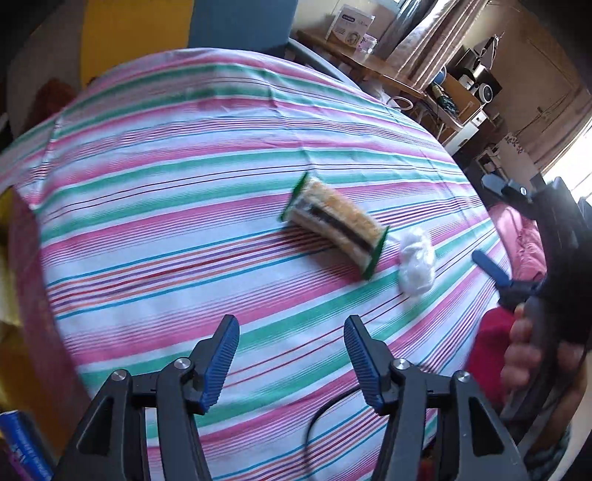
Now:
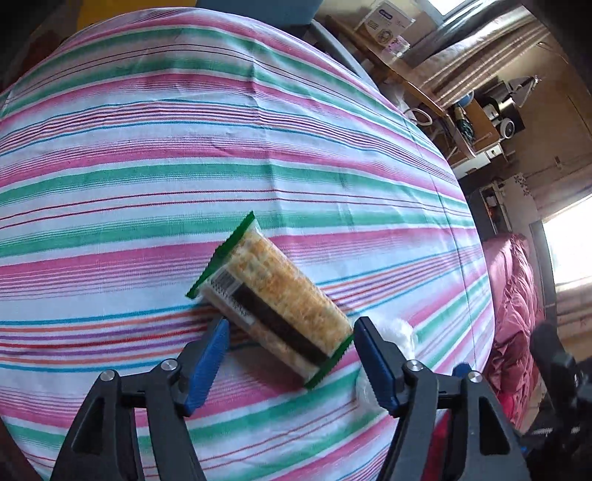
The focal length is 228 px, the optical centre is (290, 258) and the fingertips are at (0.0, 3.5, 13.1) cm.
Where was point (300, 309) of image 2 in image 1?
[349, 216]
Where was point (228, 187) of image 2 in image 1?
[282, 164]
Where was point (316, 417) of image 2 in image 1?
[379, 304]
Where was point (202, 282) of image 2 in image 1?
[289, 208]
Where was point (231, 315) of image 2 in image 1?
[309, 225]
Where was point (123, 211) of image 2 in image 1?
[219, 181]
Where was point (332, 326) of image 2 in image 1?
[371, 226]
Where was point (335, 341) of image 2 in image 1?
[375, 236]
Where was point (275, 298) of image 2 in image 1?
[334, 210]
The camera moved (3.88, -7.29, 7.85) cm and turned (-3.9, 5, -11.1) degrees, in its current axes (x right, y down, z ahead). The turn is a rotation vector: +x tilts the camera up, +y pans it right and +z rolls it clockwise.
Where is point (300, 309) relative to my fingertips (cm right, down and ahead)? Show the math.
Same point in image 1: (349, 216)
Lens distortion: small
Without the rotation = (349, 216) rotated by (3.9, -5, 11.1) degrees = (337, 211)
Parallax in y = 211 - 309 = -98 px
Pixels from centre = 211 - 258 = -47 px
Depth = (focal length * move down - pixels from centre * move ahead) / parallax = (228 * (-7.29) - (-47) * 7.85) / (-98) = (-1662.12 - (-368.95)) / (-98) = -1293.17 / (-98) = 13.2 cm
Right of the camera = (x - centre x) * depth / focal length = (300 - 290) * 13.2 / 228 = 0.6 cm
Down from the camera = (y - centre y) * depth / focal length = (309 - 258) * 13.2 / 228 = 3.0 cm
From the fingertips = (right, down, depth) - fingertips = (0.6, 3.0, 13.2) - (0.0, 3.5, 13.1) = (0.6, -0.5, 0.1) cm
Would closing now pinch that exact spot? yes
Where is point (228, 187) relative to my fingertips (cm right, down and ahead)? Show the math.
Same point in image 1: (282, 164)
Lens distortion: too large to triangulate
Depth by eye: about 15.8 cm
Right of the camera: about -4.6 cm
Down from the camera: about -5.2 cm
From the fingertips = (right, down, depth) - fingertips = (-4.6, -5.2, 15.8) - (0.0, 3.5, 13.1) = (-4.6, -8.7, 2.7) cm
Would closing now pinch that exact spot? no
